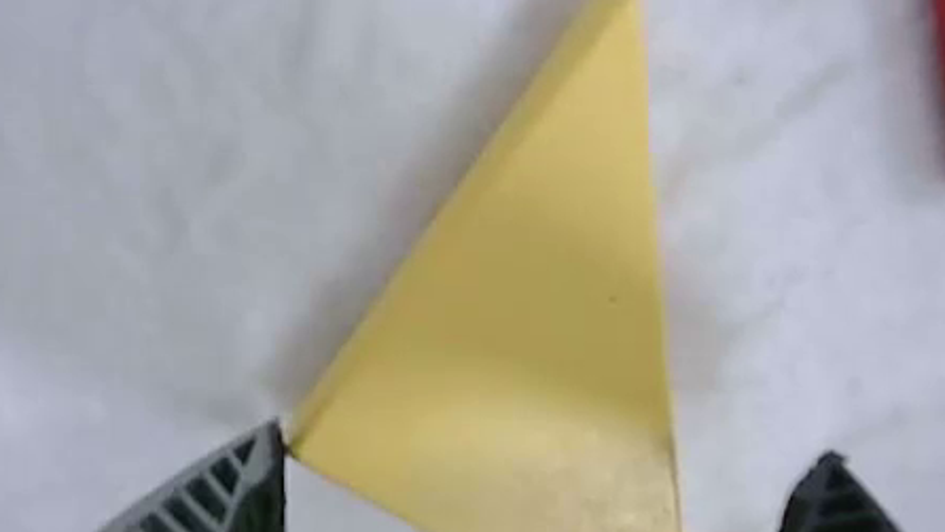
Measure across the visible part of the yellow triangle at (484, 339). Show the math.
Physical size: about 4.0 cm
Edge pixels: (342, 352), (661, 325)
Apparent size = sqrt((661 - 342)^2 + (352 - 325)^2) = 320 px
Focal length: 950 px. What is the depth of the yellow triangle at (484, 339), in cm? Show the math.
Distance = focal length * physical size / apparent size = 950 * 4.0 / 320 = 11.9 cm
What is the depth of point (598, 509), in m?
0.127
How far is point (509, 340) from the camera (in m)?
0.119
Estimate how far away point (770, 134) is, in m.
0.120
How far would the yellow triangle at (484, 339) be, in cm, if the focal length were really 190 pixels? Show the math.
Distance = focal length * physical size / apparent size = 190 * 4.0 / 320 = 2.4 cm
